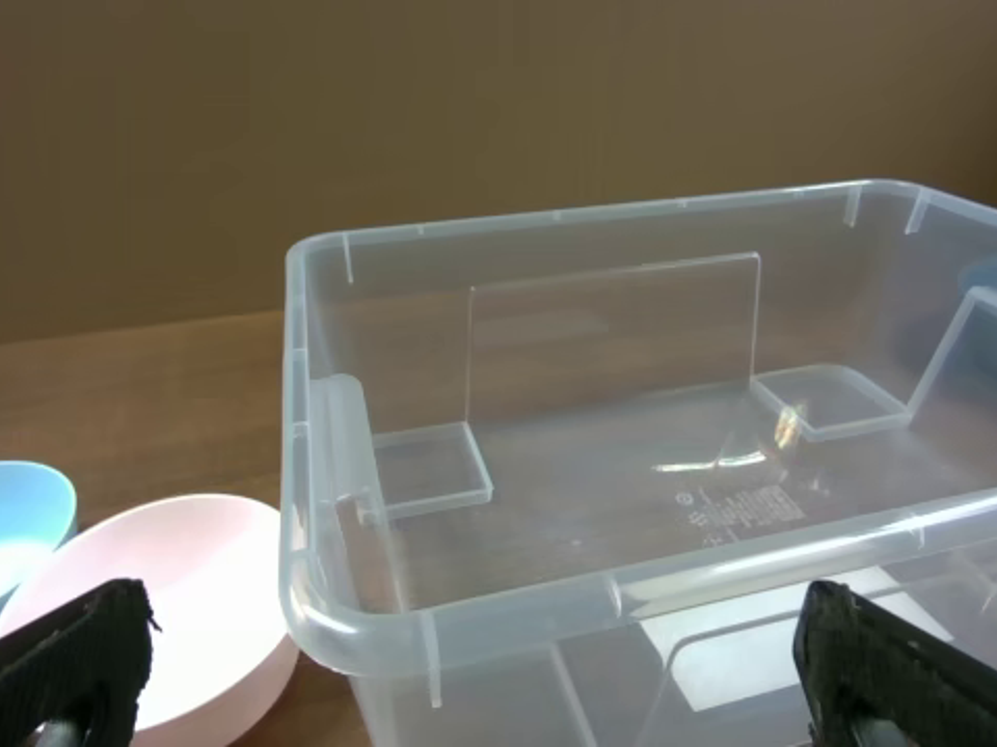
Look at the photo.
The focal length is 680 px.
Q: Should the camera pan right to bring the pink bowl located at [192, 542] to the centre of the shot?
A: no
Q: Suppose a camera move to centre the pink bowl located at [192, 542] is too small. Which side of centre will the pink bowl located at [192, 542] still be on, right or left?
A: left
